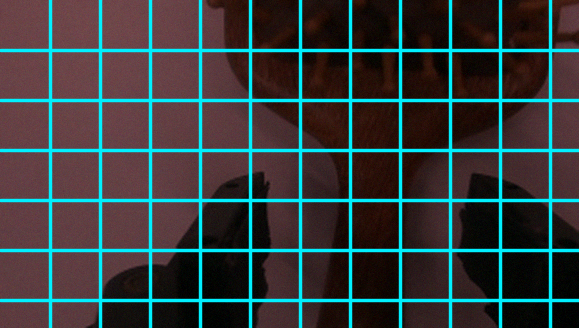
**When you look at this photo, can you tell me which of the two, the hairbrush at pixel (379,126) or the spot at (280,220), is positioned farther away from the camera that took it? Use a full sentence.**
In terms of distance to the camera, between the hairbrush at pixel (379,126) and the spot at (280,220) the larger belongs to the spot at (280,220).

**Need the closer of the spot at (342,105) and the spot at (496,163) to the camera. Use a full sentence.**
In the depth comparison of the spot at (342,105) and the spot at (496,163), the closer one is the spot at (342,105).

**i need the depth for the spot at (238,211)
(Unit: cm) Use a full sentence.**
The camera is separated from the spot at (238,211) by 7.8 cm.

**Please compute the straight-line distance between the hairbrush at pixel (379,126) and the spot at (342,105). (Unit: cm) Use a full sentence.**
The segment joining the hairbrush at pixel (379,126) and the spot at (342,105) has a length of 0.9 cm.

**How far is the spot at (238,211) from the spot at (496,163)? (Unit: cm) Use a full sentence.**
Between the spot at (238,211) and the spot at (496,163), the distance is 7.5 cm.

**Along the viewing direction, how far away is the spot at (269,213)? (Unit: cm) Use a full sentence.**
In this image, the depth of the spot at (269,213) is roughly 11.8 cm.

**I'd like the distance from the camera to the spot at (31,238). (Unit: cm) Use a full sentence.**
Looking through the camera, the spot at (31,238) is about 12.5 cm away.

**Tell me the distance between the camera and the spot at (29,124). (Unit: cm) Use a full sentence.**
Judging by eye, the spot at (29,124) is 12.6 cm from the camera.

